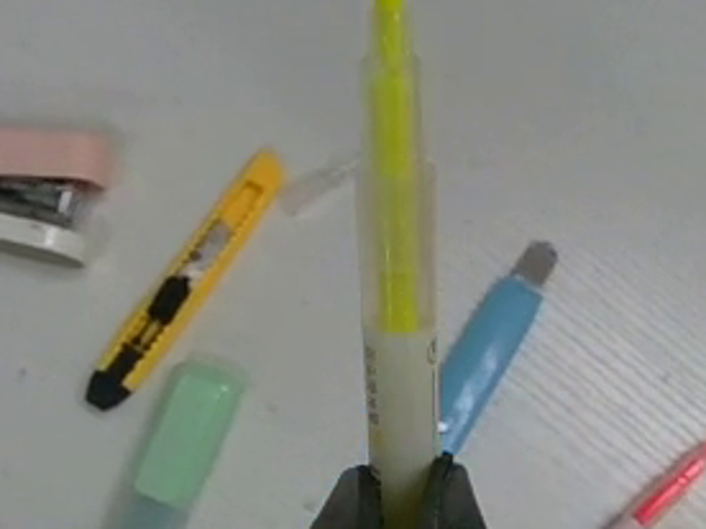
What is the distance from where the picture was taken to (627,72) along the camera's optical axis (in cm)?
36.7

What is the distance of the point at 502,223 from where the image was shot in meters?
0.35

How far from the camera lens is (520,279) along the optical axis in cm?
34.6

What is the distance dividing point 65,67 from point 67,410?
11.9 centimetres

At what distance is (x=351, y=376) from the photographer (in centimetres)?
34.3

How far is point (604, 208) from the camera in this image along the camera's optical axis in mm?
356

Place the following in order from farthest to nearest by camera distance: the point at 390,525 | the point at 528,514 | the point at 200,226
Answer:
the point at 200,226 > the point at 528,514 > the point at 390,525

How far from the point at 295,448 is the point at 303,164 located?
0.10m

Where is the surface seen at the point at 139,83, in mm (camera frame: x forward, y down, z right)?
(365, -62, -73)

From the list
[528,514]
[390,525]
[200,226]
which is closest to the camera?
[390,525]

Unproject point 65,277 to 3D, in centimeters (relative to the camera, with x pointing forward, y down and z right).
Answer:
(35.0, 0.5, -9.6)

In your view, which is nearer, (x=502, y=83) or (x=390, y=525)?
(x=390, y=525)

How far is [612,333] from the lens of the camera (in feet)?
1.14

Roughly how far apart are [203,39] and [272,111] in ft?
0.12

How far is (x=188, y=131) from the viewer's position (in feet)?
1.19

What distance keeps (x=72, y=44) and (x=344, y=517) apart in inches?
11.31

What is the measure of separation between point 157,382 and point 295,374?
0.05 metres

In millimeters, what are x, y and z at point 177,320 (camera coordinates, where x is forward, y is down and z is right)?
(340, 19, -57)

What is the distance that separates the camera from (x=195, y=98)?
0.36m

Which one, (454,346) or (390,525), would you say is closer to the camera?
(390,525)

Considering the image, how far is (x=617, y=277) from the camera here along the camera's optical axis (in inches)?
13.80

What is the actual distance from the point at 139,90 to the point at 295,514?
156mm
